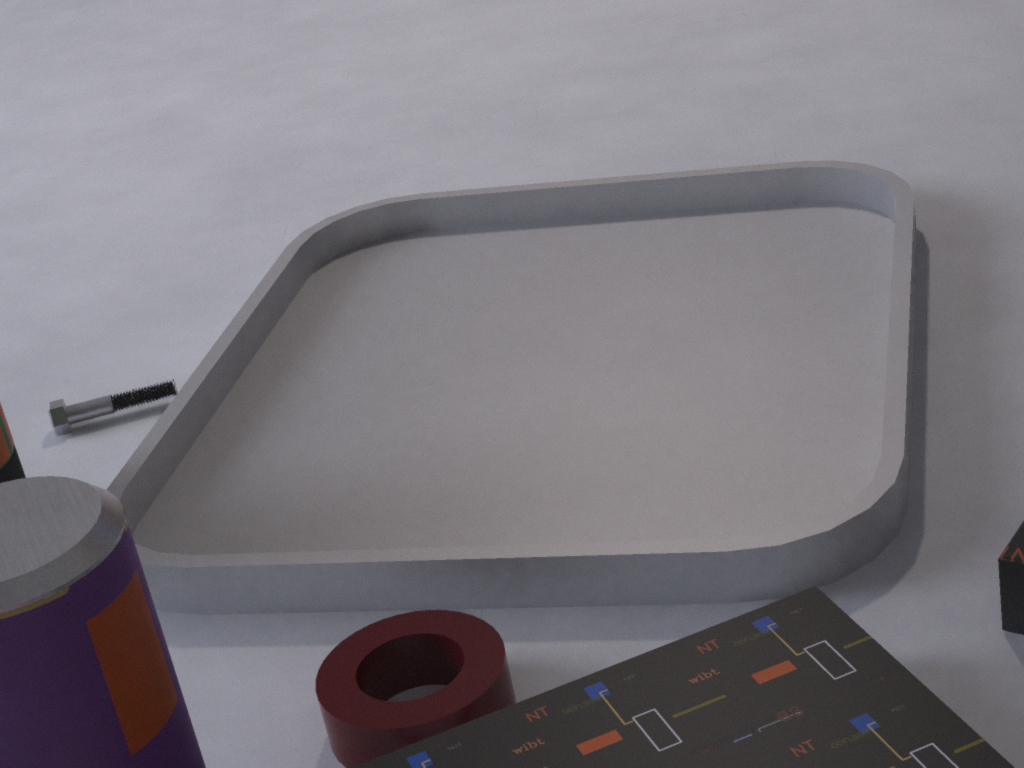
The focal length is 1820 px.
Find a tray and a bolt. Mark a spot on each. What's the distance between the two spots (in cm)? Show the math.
Tray: at (549, 401), depth ≈ 68.6 cm
Bolt: at (105, 405), depth ≈ 73.9 cm
Offset in the image plane ≈ 17.9 cm
Depth offset = 73.9 − 68.6 = 5.3 cm
Total distance = √(offset in the image plane² + depth offset²) = √(17.9² + 5.3²) = 18.7 cm
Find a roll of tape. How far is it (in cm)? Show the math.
Location: (404, 667)
Edges: (321, 711), (502, 640)
Span in pixels = √((502 − 321)² + (711 − 640)²) = 194 px
Physical span ≈ 5.6 cm
Depth = focal length × physical span / span in pixels = 1820 × 5.6 / 194 = 52.5 cm
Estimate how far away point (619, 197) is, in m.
0.83
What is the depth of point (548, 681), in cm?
53.8
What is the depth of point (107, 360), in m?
0.80
